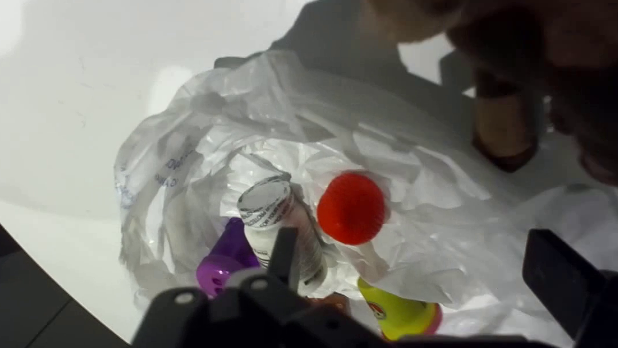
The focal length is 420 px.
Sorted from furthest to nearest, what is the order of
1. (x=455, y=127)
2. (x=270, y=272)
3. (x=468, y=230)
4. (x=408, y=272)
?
(x=408, y=272) → (x=455, y=127) → (x=468, y=230) → (x=270, y=272)

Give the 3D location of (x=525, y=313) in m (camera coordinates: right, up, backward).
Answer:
(0.126, -0.082, -0.238)

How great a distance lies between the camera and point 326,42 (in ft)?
0.765

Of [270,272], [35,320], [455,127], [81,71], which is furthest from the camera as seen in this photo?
[35,320]

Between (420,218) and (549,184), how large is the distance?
0.071 metres

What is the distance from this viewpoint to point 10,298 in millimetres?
2040

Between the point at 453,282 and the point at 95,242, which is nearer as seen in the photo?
the point at 453,282

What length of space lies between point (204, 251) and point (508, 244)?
229mm

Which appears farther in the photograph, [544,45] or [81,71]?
[81,71]

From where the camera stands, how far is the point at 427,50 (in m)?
0.217

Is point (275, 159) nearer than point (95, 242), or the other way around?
point (275, 159)

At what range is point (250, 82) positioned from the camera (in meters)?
0.176

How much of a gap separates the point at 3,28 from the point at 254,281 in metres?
0.315

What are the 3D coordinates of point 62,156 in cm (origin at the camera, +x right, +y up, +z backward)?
(-21.9, 1.5, -39.2)

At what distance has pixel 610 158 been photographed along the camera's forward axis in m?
0.131

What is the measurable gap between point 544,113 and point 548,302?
0.106 metres

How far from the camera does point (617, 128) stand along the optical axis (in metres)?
0.118

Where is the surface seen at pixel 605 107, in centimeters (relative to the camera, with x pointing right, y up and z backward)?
(8.5, 1.9, -11.7)

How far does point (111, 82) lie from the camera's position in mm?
311

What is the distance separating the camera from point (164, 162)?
0.685ft

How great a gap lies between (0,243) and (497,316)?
2.378 metres

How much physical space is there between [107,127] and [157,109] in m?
0.060

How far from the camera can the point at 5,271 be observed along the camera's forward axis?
2.090 meters
